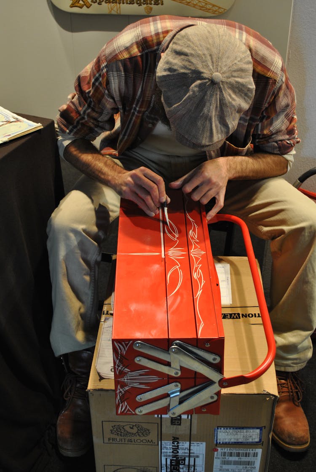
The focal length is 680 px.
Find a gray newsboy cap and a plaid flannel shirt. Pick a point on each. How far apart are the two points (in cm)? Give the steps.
Gray newsboy cap: pixel (205, 84), depth: about 137.5 cm
Plaid flannel shirt: pixel (135, 85), depth: about 162.5 cm
Difference across the image: about 15.7 cm
Depth difference = 162.5 - 137.5 = 25.0 cm
Distance = sqrt(difference across the image^2 + depth difference^2) = sqrt(15.7^2 + 25.0^2) = 29.5 cm
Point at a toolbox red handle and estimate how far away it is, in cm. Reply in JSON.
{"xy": [261, 307], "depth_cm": 141.0}
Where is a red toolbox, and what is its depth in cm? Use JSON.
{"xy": [170, 313], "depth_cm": 128.3}
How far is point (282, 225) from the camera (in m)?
1.644
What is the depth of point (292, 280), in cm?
165.1
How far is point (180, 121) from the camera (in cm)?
141.6
